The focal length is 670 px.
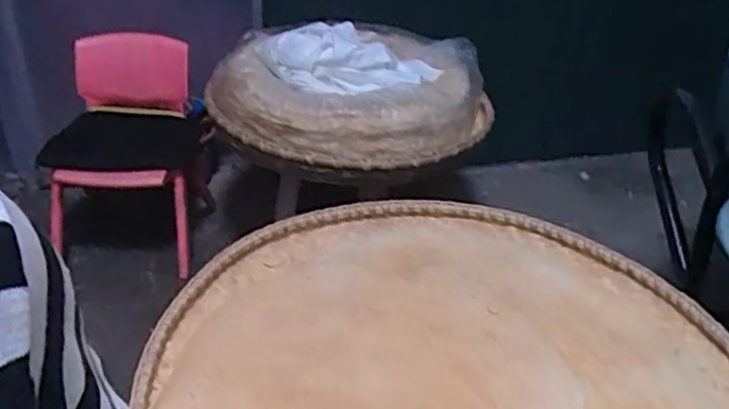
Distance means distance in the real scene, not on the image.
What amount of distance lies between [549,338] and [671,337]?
0.565 ft

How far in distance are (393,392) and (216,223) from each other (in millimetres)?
1299

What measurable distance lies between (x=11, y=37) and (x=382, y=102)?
117.3 centimetres

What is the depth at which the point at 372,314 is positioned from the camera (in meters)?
1.022

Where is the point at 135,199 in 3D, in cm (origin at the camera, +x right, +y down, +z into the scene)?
(-61.1, -1.4, 177.1)

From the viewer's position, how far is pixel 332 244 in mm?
1149

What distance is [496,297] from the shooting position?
1021 mm

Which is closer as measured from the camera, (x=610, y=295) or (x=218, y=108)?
(x=610, y=295)

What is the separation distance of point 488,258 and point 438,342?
213 millimetres

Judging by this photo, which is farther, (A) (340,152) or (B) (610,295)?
(A) (340,152)

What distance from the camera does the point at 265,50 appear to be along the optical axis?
165.7 cm

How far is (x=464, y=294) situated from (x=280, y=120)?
579 mm

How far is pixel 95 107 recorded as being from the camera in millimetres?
1881

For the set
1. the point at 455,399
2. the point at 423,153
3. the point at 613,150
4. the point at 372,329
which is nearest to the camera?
the point at 455,399

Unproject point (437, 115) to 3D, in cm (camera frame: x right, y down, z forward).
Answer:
(15.1, -18.5, 138.0)

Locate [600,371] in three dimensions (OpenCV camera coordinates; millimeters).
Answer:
(325, 229, 924)

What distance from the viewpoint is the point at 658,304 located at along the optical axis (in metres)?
1.006

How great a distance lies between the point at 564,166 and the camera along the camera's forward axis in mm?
2163

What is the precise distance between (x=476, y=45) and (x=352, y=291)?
82.9 cm

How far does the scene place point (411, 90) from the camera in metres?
1.439

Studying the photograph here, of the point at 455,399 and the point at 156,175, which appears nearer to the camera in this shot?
the point at 455,399

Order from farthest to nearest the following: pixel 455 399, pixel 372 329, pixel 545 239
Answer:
pixel 545 239
pixel 372 329
pixel 455 399

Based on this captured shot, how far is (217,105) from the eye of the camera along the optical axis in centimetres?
153.7
